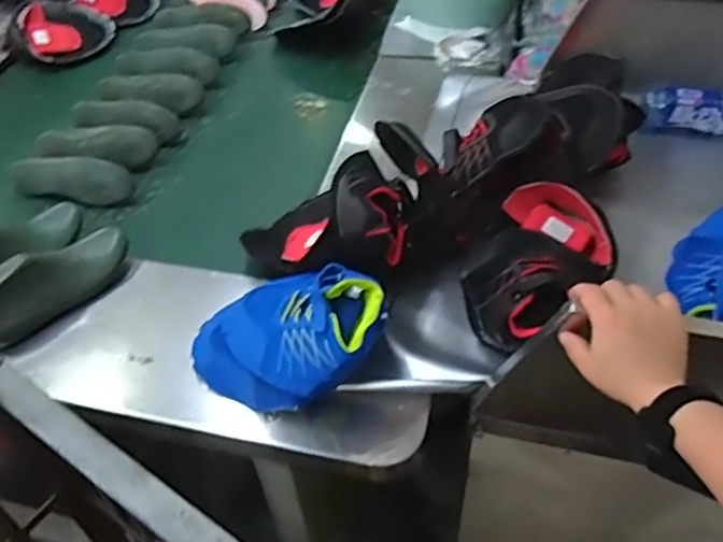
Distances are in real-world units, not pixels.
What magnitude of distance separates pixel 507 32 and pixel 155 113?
75.4cm

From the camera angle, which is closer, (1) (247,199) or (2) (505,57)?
(1) (247,199)

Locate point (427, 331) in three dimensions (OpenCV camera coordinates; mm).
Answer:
(84, 78, 851)

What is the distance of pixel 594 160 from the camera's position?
0.980 metres

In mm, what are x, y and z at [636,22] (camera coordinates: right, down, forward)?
(442, -400, 1071)

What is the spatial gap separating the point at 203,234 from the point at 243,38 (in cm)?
54.7

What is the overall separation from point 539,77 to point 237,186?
55.6cm

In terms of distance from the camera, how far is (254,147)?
1.167m

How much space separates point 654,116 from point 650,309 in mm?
620

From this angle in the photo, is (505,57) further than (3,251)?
Yes

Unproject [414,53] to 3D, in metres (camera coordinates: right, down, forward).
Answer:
(0.108, -0.442, 1.351)

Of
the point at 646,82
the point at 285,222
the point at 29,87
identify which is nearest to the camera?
the point at 285,222

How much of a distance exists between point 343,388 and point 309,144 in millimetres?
536

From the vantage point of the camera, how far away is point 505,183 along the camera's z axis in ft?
3.336

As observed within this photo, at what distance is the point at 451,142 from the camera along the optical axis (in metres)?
1.010

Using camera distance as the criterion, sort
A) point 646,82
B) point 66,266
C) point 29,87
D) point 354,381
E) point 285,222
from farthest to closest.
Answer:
point 29,87, point 646,82, point 285,222, point 66,266, point 354,381

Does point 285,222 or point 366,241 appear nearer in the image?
point 366,241

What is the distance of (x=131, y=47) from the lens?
139.1 cm

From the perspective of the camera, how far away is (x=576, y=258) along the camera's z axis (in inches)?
33.48

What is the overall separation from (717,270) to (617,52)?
1.658 ft

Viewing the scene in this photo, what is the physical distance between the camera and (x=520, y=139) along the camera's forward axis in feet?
3.002

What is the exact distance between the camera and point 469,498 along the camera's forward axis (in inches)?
35.60

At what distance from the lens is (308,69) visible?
1.348 metres
